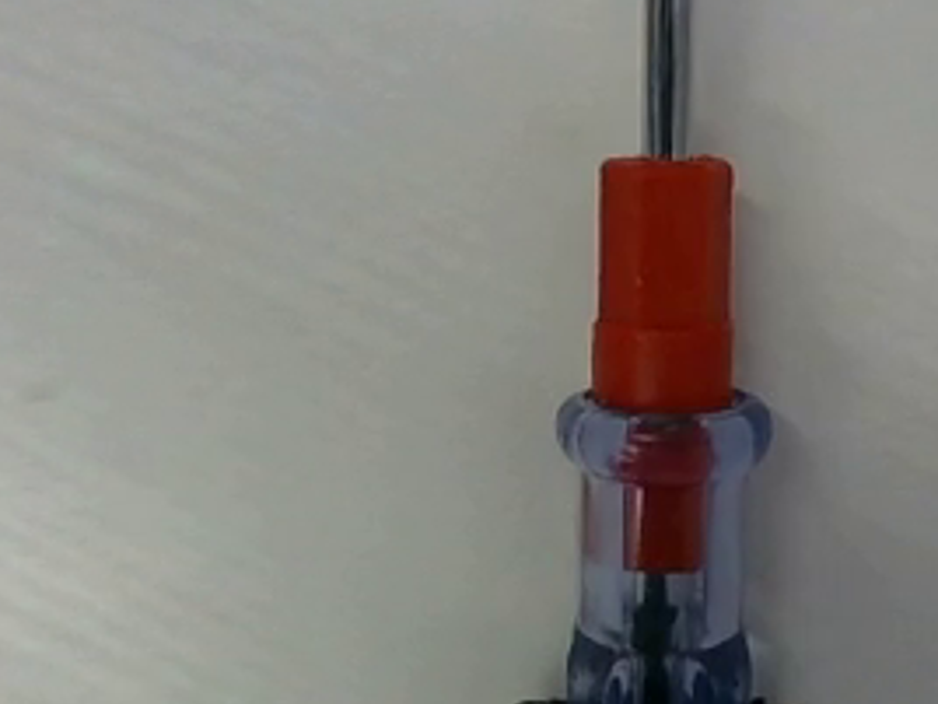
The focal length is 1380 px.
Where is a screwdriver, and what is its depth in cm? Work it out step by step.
Location: (659, 439)
Endpoints: (558, 425), (768, 425)
Size in the image = 768 - 558 = 210 px
Real size: about 2.0 cm
Distance from the camera = focal length * real size / size in the image = 1380 * 2.0 / 210 = 13.1 cm
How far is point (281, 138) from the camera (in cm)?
13.2
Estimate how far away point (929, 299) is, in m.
0.136
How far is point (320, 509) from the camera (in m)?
0.143
